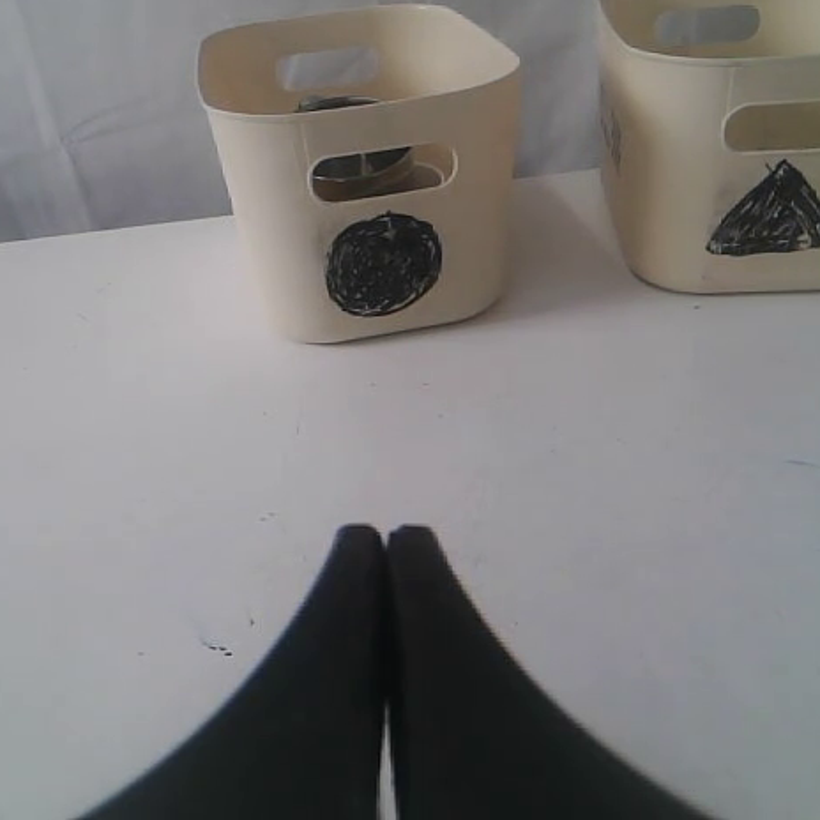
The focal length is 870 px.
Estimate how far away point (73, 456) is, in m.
0.46
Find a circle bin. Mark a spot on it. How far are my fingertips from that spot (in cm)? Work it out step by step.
Where the fingertips would meet: at (385, 588), depth ~ 12.0 cm
Circle bin: at (373, 264), depth ~ 48.9 cm
Ahead = object depth - fingertip depth = 48.9 - 12.0 = 36.9 cm
Right of the fingertips ~ -0.1 cm
Down from the fingertips ~ -8.4 cm
Straight-line distance = sqrt(ahead**2 + right**2 + down**2) = sqrt(36.9**2 + (-0.1)**2 + (-8.4)**2) = 37.8 cm
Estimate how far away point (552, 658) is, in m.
0.32
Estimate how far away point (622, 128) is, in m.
0.51
